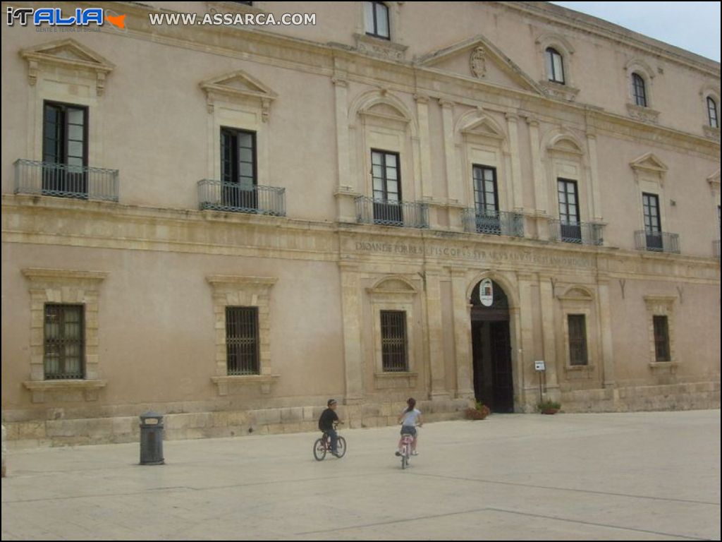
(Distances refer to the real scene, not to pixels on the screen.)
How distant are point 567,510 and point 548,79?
2263 centimetres

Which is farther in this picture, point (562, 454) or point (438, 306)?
point (438, 306)

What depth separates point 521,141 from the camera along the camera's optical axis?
28266mm

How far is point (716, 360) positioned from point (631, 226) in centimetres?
675

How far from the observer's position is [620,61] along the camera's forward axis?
32.2 metres

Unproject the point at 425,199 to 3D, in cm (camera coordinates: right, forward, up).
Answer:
(185, 2512, 205)

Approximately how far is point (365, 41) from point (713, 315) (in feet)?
59.8

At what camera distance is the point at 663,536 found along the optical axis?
7.91 m

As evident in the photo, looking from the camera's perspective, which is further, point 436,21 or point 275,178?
point 436,21

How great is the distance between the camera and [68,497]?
10883 millimetres

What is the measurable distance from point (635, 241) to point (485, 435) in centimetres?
1379

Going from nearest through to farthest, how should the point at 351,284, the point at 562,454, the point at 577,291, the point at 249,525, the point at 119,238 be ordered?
1. the point at 249,525
2. the point at 562,454
3. the point at 119,238
4. the point at 351,284
5. the point at 577,291

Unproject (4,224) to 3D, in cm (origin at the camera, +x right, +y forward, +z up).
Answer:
(-746, 1833, 98)

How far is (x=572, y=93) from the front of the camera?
30.2m

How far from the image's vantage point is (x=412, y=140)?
25344mm

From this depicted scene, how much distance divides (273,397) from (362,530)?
1329 cm

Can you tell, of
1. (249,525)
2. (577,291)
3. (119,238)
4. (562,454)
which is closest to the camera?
(249,525)

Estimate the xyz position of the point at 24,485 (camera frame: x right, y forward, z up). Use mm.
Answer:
(-4717, 12266, -2998)

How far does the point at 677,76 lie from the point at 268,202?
20113mm

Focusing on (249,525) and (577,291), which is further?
(577,291)

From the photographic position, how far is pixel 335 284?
2312 cm

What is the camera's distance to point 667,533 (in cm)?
808

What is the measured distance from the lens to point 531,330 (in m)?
27.2
